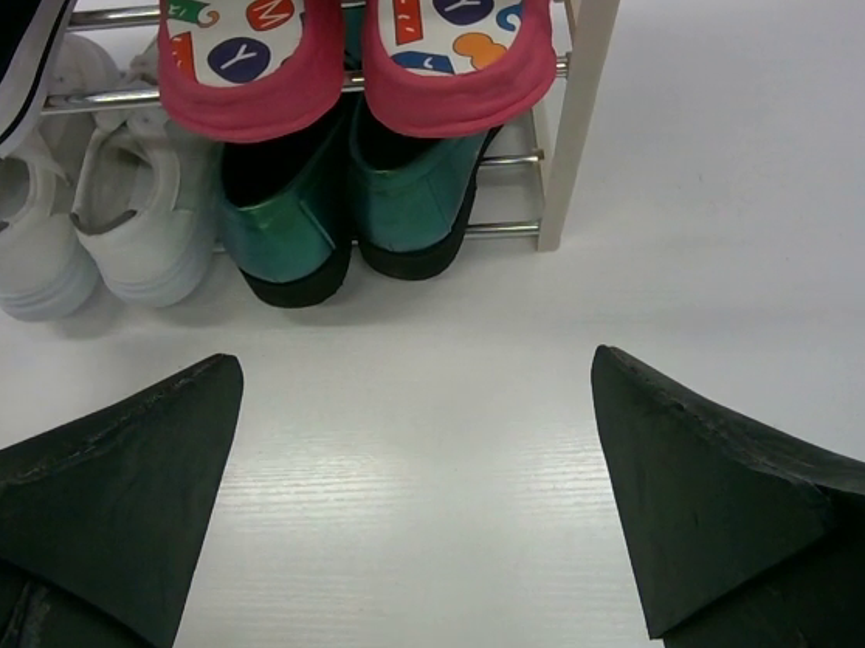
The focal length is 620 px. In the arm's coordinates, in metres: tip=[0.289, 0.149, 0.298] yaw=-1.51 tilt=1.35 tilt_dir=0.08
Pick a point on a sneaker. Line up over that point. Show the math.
Sneaker: at (6, 234)
Spot straight below the gripper: (470, 509)
Offset right in the image ≈ -0.274 m
Offset up in the image ≈ 0.151 m
Image right, in the arm's axes = (cos(yaw), sin(yaw)) = (cos(-1.51), sin(-1.51)) = (0.061, -0.998)
Image up, in the arm's axes = (-sin(yaw), cos(yaw)) = (0.998, 0.061)
Move = offset right × image right + offset up × image up = -0.274 × (0.061, -0.998) + 0.151 × (0.998, 0.061) = (0.134, 0.283) m
Target = tip + move = (0.289, 0.149) + (0.134, 0.283) = (0.423, 0.432) m
Distance to move = √(0.134² + 0.283²) = 0.313 m
Lined up before moving (within 0.02 m)? 0.313 ≥ 0.02, so no
